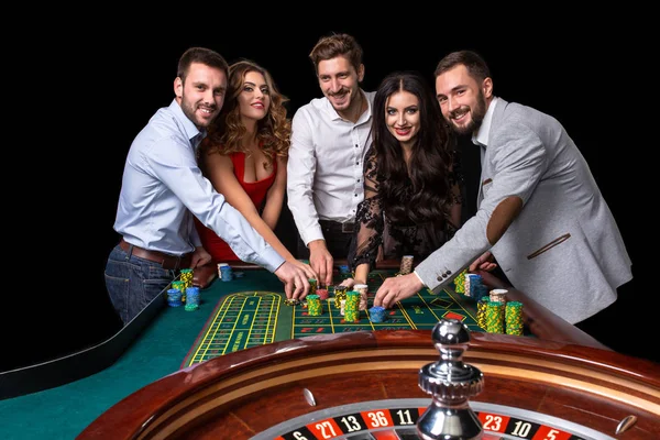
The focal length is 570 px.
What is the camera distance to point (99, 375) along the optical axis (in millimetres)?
1923

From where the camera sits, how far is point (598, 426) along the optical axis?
4.31 feet

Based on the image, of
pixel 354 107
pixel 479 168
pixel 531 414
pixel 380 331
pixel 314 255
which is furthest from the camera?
pixel 479 168

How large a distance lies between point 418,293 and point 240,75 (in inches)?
81.0

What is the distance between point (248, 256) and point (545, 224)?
1658mm

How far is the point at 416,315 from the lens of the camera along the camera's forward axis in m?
2.64

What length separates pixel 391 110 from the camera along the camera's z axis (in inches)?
145

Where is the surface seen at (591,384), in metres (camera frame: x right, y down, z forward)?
(0.67, 0.42, 1.46)

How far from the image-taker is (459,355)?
104 centimetres

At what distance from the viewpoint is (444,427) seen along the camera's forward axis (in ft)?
3.28

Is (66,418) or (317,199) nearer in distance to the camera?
(66,418)

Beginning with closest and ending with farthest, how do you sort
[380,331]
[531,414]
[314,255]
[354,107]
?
[531,414] → [380,331] → [314,255] → [354,107]

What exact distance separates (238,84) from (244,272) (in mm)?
1356

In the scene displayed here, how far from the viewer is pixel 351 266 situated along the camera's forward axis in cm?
359

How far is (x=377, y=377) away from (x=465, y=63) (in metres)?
2.12

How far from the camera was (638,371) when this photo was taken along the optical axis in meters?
1.39

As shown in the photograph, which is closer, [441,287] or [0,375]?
[0,375]

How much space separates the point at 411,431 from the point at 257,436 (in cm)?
35

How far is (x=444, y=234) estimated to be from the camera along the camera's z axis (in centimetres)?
389

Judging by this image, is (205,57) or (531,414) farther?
(205,57)

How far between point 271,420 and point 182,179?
229 cm

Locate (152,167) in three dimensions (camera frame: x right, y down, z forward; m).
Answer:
(-1.09, -0.32, 3.52)

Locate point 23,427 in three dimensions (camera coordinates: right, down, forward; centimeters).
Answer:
(-82, 55, 153)
